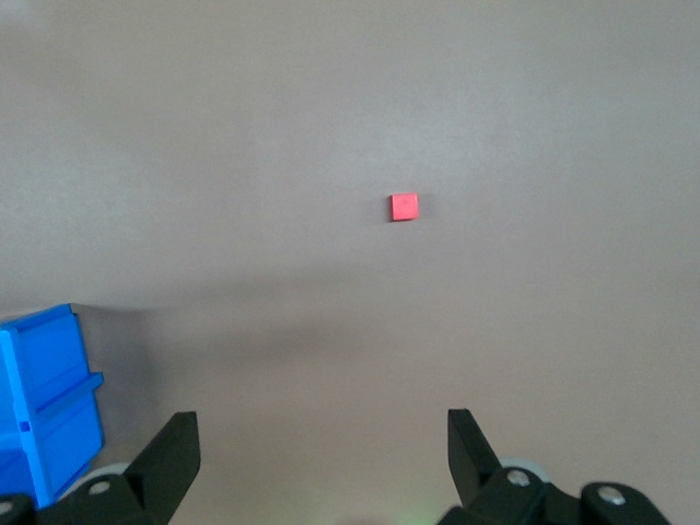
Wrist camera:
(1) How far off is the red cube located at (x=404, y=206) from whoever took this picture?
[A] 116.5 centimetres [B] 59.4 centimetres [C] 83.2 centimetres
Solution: [B] 59.4 centimetres
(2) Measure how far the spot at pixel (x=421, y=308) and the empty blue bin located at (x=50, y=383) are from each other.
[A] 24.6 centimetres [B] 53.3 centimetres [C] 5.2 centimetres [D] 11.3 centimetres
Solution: [B] 53.3 centimetres
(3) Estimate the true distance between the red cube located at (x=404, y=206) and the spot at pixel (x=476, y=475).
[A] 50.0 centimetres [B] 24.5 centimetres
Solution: [A] 50.0 centimetres
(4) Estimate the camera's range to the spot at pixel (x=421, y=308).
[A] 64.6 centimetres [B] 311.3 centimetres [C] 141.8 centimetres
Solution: [A] 64.6 centimetres
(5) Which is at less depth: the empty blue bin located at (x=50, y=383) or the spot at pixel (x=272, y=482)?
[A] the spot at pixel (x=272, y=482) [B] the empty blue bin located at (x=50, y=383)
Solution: [B] the empty blue bin located at (x=50, y=383)
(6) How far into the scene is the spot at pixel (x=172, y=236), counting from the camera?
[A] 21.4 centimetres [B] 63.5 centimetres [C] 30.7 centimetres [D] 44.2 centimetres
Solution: [B] 63.5 centimetres
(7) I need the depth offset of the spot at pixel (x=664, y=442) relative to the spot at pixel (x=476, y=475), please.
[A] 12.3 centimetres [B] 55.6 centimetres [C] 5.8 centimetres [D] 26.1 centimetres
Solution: [B] 55.6 centimetres
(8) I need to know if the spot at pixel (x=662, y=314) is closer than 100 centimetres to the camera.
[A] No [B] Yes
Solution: [B] Yes
